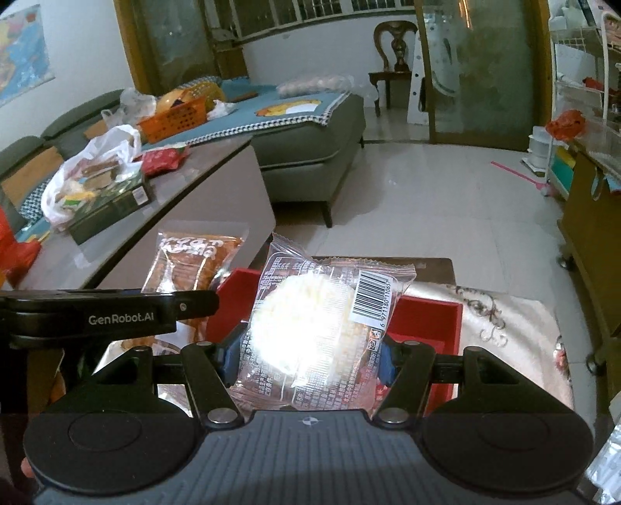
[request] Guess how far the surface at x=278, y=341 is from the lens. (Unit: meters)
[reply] 0.116
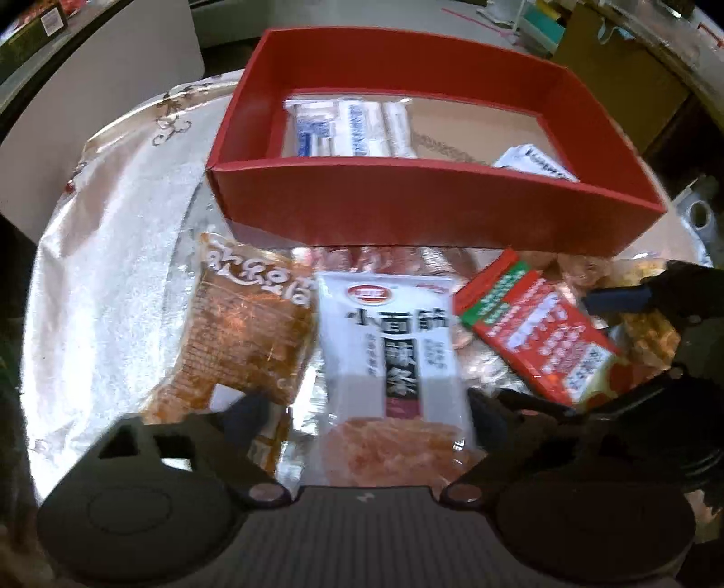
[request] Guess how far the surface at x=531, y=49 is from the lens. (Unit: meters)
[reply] 0.894
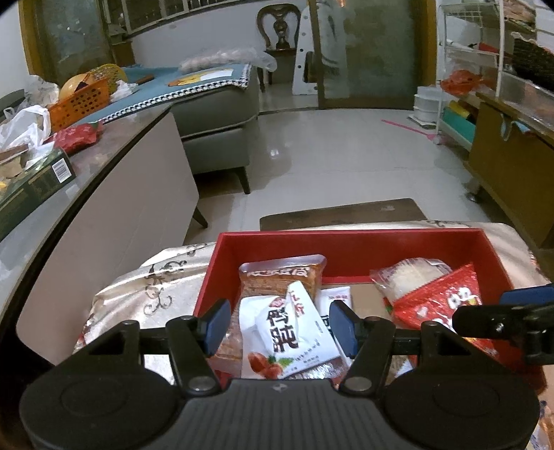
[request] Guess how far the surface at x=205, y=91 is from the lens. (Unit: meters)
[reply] 0.641
